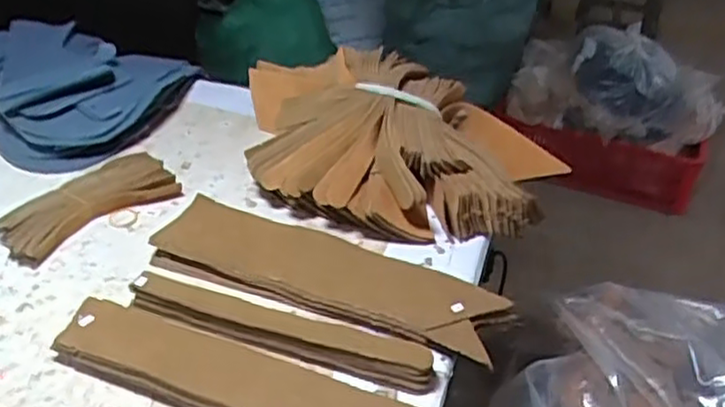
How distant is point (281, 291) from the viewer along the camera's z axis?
46.2cm

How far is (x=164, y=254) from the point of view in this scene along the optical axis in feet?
1.60

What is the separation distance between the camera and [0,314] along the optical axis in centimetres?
45.0

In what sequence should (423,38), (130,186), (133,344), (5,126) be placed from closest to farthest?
1. (133,344)
2. (130,186)
3. (5,126)
4. (423,38)

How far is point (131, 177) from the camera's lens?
1.807ft

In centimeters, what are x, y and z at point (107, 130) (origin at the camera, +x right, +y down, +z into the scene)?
(-20.5, -5.9, 57.2)

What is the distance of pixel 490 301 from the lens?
0.46 metres

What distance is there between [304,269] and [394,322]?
0.07 m

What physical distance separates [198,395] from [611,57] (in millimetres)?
1712

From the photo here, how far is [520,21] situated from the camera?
7.014 feet

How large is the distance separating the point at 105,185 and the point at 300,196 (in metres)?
0.15

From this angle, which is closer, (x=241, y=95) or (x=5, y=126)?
(x=5, y=126)

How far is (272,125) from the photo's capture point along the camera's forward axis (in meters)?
0.65

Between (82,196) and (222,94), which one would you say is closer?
(82,196)

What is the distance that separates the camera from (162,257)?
489 millimetres

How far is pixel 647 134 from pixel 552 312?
4.382 feet

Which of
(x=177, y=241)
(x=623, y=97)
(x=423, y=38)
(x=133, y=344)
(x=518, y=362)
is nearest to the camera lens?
(x=133, y=344)

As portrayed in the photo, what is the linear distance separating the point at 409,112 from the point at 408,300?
170 mm

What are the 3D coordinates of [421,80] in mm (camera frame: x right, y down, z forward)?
(50, -106, 605)

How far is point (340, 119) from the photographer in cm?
53.9

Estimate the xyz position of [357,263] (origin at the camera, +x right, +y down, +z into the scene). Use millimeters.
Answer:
(-3, 41, 481)

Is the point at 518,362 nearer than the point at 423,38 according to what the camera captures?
Yes

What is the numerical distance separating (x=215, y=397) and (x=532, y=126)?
5.726ft
